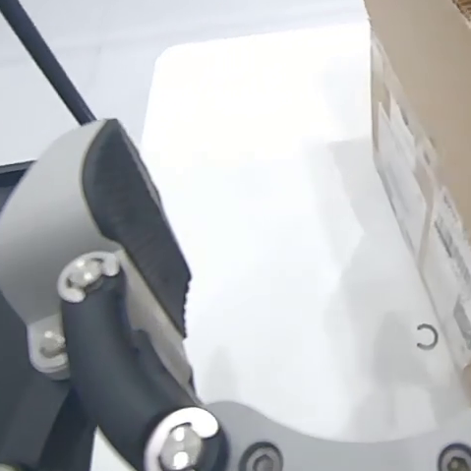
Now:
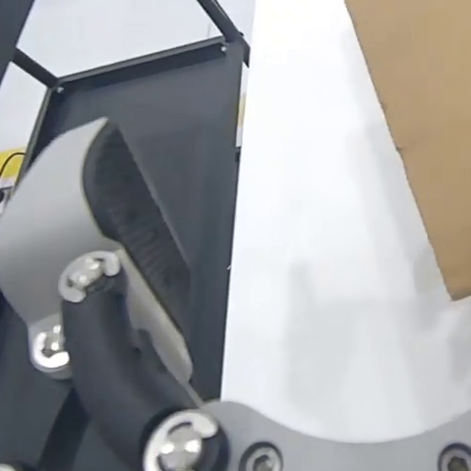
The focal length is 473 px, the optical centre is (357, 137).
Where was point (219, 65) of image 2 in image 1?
hidden
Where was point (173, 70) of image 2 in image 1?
hidden
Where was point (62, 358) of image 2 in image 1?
on the gripper
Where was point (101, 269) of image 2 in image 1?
on the gripper
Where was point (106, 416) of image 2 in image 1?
on the gripper
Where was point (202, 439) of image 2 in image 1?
on the gripper
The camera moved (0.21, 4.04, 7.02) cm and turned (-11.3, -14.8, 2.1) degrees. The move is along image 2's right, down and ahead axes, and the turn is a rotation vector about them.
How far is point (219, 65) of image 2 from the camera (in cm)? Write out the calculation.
In image 1: hidden, so can't triangulate
Depth ≈ 76.1 cm
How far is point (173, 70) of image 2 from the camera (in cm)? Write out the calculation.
In image 1: hidden, so can't triangulate
Depth ≈ 78.3 cm
